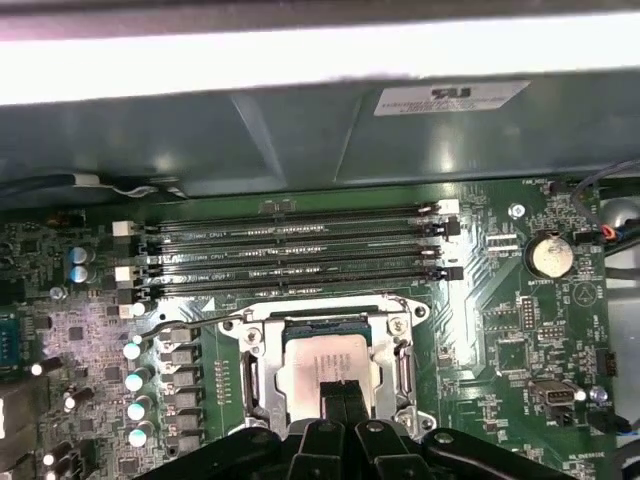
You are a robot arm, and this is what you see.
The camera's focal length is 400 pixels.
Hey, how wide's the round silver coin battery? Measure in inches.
0.9 inches
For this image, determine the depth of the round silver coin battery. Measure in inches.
7.5 inches
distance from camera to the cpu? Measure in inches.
7.3 inches
